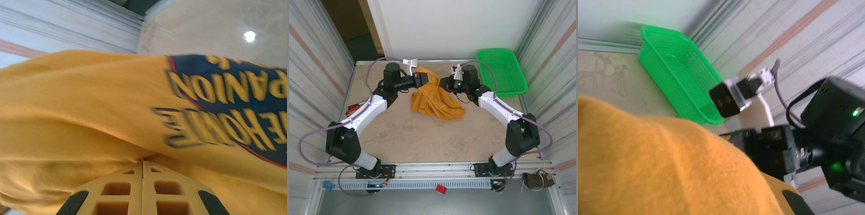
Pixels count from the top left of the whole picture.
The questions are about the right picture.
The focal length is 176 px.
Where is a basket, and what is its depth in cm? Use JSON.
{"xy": [681, 67], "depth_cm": 71.7}
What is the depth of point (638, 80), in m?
0.510
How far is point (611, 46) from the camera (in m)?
0.521
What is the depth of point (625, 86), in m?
0.463
